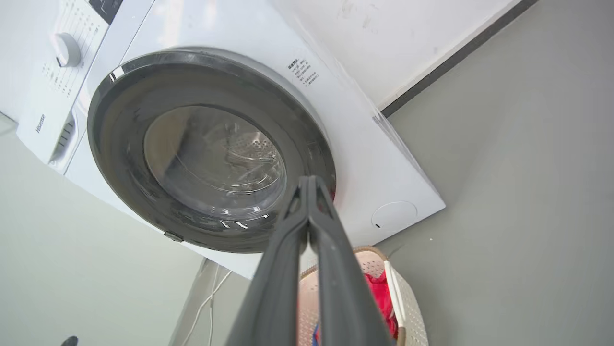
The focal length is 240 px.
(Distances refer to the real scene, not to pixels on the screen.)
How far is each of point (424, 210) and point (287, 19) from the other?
0.51 m

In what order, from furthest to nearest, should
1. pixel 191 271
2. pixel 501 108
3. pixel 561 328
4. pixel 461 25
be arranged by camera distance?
pixel 191 271
pixel 461 25
pixel 501 108
pixel 561 328

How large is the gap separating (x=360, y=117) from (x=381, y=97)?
2.233 ft

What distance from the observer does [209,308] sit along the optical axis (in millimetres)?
1222

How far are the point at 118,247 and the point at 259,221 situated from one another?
43.28 inches

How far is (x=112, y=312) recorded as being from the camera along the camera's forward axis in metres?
1.13

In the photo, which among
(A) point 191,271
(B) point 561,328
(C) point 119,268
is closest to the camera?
(B) point 561,328

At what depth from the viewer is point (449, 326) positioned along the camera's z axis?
46.2 cm

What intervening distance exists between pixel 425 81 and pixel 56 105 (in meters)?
1.15

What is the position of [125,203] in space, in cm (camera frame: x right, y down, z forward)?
(-41.4, 7.0, 54.9)

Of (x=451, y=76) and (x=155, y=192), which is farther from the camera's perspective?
(x=451, y=76)

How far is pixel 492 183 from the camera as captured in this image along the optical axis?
22.29 inches

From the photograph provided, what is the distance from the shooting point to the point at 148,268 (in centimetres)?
128.4

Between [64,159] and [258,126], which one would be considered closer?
[258,126]

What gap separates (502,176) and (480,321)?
0.33 metres

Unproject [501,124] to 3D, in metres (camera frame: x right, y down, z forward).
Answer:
(0.542, -0.132, 0.638)

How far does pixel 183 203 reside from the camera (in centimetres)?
58.5

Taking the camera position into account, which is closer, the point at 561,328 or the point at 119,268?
the point at 561,328

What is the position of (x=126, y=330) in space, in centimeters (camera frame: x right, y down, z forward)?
(-87.2, 77.3, 114.0)

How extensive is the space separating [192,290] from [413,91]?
1.57 m

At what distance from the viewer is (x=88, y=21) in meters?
0.36

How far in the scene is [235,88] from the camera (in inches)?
13.95

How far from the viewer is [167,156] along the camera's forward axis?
0.53 m
